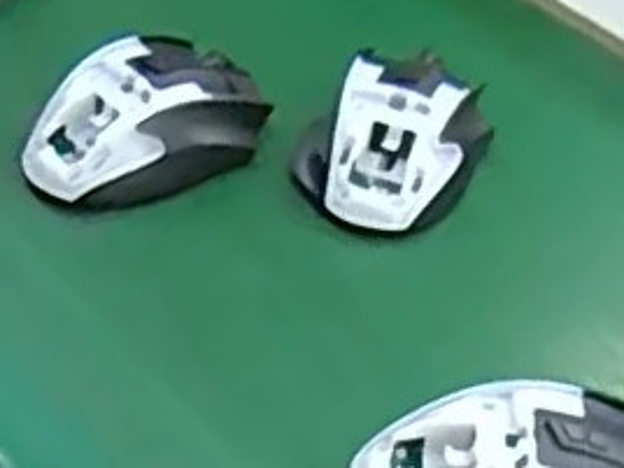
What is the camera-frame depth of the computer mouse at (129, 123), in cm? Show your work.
Edges: (22, 176), (253, 79)
Real size across the view ≈ 10.8 cm
Size in the image = √((253 − 22)² + (176 − 79)²) = 251 px
Focal length ≈ 1310 px
Depth = focal length × real size ÷ size in the image = 1310 × 10.8 ÷ 251 = 56.4 cm
